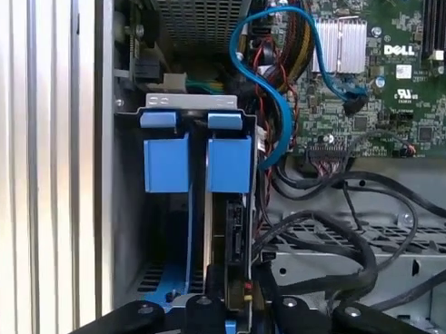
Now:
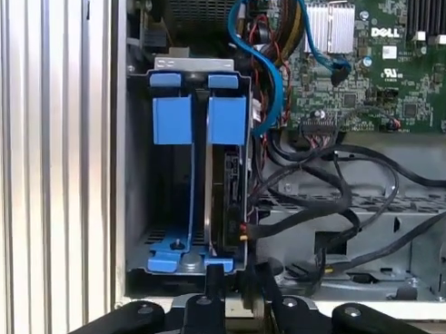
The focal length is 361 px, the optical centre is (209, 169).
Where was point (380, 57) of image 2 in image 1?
[393, 77]
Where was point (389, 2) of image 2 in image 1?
[403, 17]
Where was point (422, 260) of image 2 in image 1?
[445, 308]
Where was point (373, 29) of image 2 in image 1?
[386, 47]
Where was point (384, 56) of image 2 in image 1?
[398, 76]
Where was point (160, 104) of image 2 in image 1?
[152, 147]
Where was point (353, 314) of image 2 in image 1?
on the gripper
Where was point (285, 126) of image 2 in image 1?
[291, 152]
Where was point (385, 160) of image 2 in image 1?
[399, 189]
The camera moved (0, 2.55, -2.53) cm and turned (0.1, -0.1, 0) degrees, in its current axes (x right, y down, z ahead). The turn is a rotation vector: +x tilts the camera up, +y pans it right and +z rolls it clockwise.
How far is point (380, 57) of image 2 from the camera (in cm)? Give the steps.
Same point in image 1: (393, 77)
Lens distortion: small
With the camera's turn undone = (393, 77) rotated by (-0.1, 0.1, 0) degrees = (394, 78)
Disparity in y = 78 - 57 = 21 px
Pixels from centre = 78 - 169 = -91 px
Depth = (focal length × move down - pixels from centre × move ahead) / disparity = (361 × 2.55 - (-91) × (-2.53)) / 21 = (920.55 - 230.23) / 21 = 690.32 / 21 = 32.9 cm
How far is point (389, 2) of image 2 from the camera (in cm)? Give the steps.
Same point in image 1: (403, 17)
Lens distortion: small
With the camera's turn undone = (403, 17) rotated by (-0.1, 0.1, 0) degrees = (404, 18)
Disparity in y = 18 - 2 = 16 px
Pixels from centre = 18 - 169 = -151 px
Depth = (focal length × move down - pixels from centre × move ahead) / disparity = (361 × 2.55 - (-151) × (-2.53)) / 16 = (920.55 - 382.03) / 16 = 538.52 / 16 = 33.7 cm
